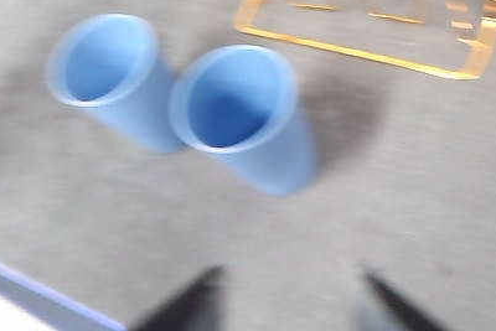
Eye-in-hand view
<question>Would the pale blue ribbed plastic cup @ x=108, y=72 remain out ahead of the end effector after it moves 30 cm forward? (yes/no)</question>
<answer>Yes</answer>
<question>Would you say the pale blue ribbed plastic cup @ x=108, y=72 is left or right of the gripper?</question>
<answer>Left</answer>
